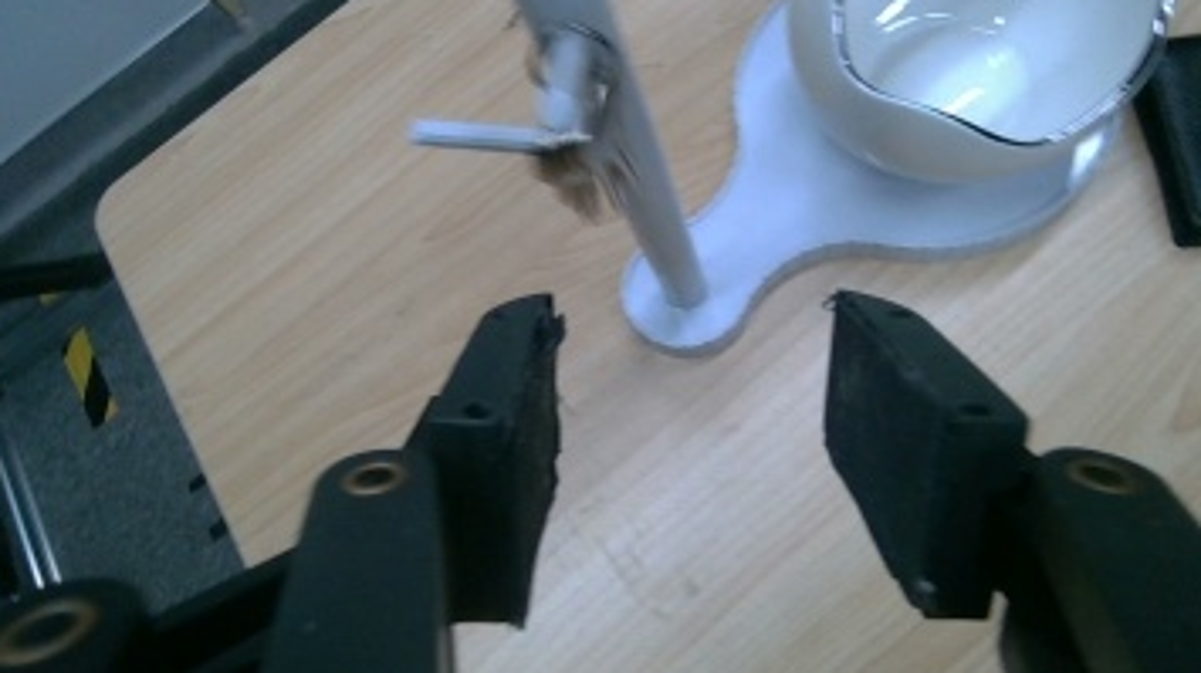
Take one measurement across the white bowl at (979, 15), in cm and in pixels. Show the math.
Real size ≈ 12.8 cm
Edges: (793, 43), (1162, 43)
Size in pixels = 1162 - 793 = 369 px
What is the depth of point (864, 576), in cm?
28.6
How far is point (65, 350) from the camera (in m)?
1.228
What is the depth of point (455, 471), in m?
0.075
